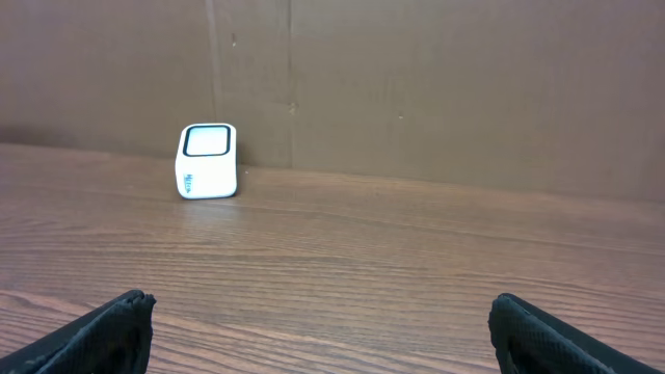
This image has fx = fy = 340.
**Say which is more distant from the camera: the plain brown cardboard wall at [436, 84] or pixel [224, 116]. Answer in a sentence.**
Between the plain brown cardboard wall at [436, 84] and pixel [224, 116], the object deeper in the scene is pixel [224, 116].

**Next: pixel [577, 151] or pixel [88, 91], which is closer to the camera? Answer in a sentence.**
Weighing pixel [577, 151] against pixel [88, 91] for camera distance, the nearer is pixel [577, 151].

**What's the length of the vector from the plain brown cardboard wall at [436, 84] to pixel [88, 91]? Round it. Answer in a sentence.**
The real-world distance between the plain brown cardboard wall at [436, 84] and pixel [88, 91] is approximately 67 cm.

